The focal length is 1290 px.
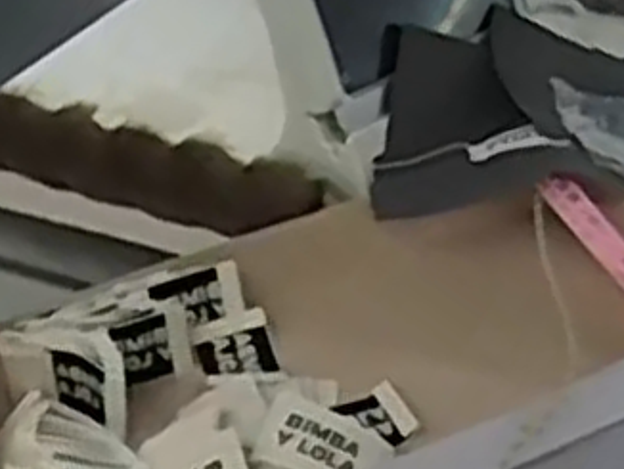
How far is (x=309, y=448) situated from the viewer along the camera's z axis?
505 mm

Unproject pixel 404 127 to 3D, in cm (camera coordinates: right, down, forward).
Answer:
(4.8, -5.5, 66.9)

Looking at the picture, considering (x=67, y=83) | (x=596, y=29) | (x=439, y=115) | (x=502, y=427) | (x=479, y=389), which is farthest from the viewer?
(x=67, y=83)

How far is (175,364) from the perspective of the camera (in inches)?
22.70

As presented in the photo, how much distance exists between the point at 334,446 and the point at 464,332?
10.0 centimetres

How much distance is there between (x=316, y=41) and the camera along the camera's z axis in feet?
2.153

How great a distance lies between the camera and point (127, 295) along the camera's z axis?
1.889 feet

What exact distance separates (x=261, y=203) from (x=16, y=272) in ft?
0.409

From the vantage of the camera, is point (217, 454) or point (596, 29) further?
point (596, 29)

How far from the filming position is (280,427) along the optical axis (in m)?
0.511

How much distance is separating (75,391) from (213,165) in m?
0.171

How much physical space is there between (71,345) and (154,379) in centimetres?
4.4

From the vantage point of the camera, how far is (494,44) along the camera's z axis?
69.1cm

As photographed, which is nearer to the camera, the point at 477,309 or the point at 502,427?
the point at 502,427

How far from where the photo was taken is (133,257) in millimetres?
679

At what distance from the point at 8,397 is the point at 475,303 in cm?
20.4

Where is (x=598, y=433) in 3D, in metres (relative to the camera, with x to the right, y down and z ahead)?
(0.117, 0.082, 0.526)

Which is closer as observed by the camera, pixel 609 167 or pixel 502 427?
pixel 502 427

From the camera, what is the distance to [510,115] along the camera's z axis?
0.650 metres

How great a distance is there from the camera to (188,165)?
2.277 ft

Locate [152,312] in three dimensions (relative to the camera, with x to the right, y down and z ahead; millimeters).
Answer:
(-67, 33, 563)

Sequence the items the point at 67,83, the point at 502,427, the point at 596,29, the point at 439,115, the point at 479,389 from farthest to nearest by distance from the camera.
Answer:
the point at 67,83
the point at 596,29
the point at 439,115
the point at 479,389
the point at 502,427

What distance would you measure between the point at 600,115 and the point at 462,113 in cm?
7.3
